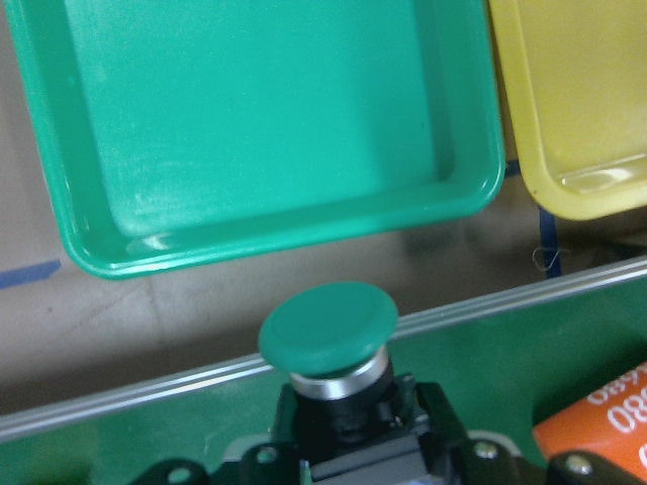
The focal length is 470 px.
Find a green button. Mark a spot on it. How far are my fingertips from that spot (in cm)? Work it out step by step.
Where the fingertips would meet: at (360, 411), depth: about 16.0 cm
Green button: at (331, 327), depth: about 13.4 cm
Ahead = object depth - fingertip depth = 13.4 - 16.0 = -2.6 cm
Right of the fingertips: about -1.0 cm
Down from the fingertips: about -3.3 cm
Straight-line distance = sqrt(ahead^2 + right^2 + down^2) = sqrt((-2.6)^2 + (-1.0)^2 + (-3.3)^2) = 4.3 cm
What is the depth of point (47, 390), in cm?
29.6
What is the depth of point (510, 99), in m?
0.26
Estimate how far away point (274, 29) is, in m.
0.27
